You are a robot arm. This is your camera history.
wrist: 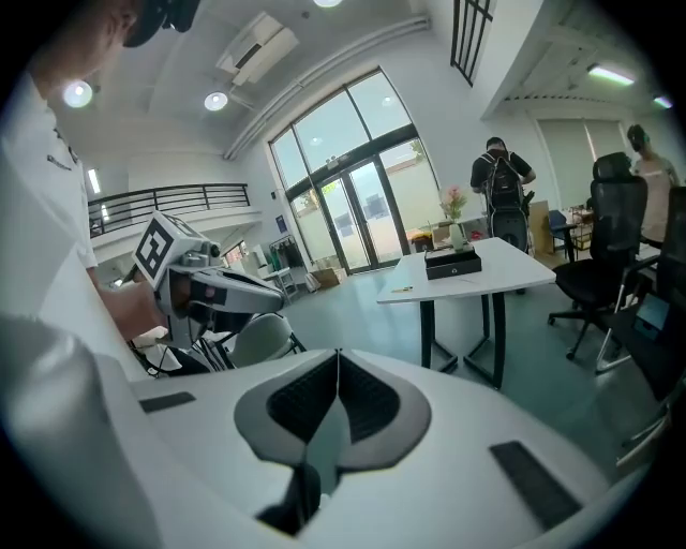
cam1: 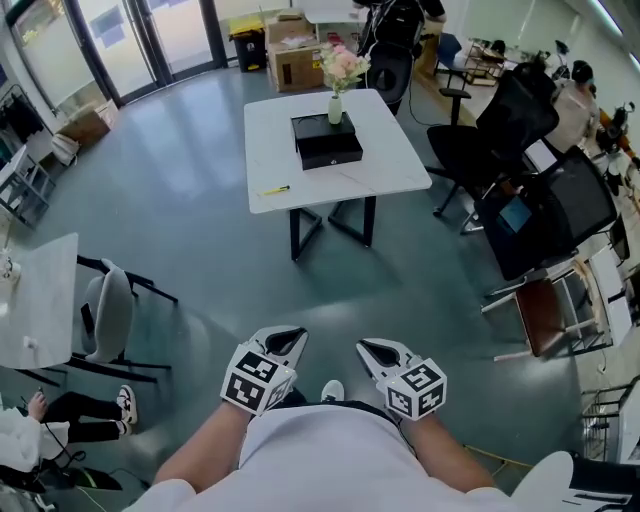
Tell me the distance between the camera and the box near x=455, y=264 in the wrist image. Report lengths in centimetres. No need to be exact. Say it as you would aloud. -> Sixty centimetres
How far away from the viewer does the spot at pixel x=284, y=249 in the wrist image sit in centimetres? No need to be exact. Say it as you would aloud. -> Four hundred twenty-nine centimetres
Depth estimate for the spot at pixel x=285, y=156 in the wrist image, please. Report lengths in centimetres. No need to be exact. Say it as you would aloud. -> Three hundred eighty-five centimetres
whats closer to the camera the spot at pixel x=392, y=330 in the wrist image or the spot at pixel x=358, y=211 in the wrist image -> The spot at pixel x=392, y=330 in the wrist image
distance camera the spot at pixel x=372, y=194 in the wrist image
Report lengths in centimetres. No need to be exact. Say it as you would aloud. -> Three hundred thirty-nine centimetres
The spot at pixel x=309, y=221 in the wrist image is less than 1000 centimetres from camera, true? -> Yes
